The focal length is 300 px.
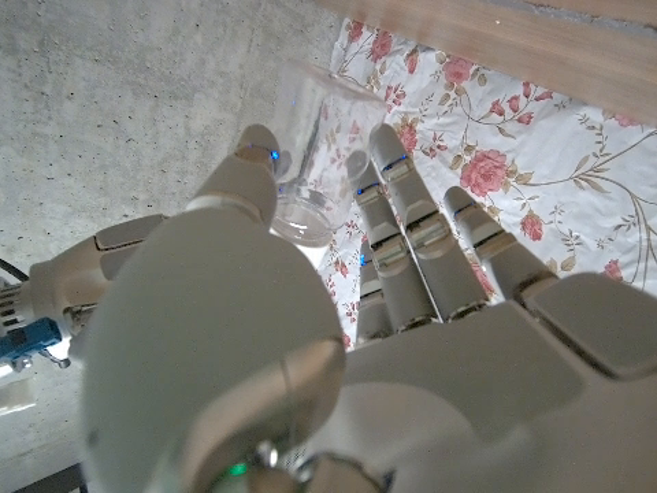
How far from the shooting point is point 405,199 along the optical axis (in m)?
0.125

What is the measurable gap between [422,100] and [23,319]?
655 mm

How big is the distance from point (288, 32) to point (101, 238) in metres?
0.739

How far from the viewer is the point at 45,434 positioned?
102.8 centimetres

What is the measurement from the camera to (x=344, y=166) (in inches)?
5.08

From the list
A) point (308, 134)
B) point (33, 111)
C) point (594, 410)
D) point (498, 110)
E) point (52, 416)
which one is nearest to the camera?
point (594, 410)

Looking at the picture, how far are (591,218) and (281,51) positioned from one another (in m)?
0.759

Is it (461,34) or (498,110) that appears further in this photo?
(498,110)

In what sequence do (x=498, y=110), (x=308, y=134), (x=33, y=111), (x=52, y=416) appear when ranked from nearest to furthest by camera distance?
(x=308, y=134), (x=498, y=110), (x=33, y=111), (x=52, y=416)

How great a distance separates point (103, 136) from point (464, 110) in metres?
0.739

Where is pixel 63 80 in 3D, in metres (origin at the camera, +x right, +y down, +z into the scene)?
(-0.483, -0.281, 0.617)

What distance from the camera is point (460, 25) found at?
0.383 m

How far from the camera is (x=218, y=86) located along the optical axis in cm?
76.5

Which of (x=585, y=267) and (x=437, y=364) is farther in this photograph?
(x=585, y=267)

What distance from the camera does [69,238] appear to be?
76.4 centimetres

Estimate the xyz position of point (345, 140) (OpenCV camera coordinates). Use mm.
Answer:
(7, -39, 124)

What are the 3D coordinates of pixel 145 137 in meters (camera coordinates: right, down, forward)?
(-0.409, -0.226, 0.739)

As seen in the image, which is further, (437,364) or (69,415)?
(69,415)

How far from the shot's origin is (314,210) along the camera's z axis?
5.29 inches

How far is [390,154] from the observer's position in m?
0.135

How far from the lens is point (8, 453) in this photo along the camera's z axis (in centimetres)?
98.9

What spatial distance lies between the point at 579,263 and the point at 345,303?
0.532m

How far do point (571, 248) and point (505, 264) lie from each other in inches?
18.59
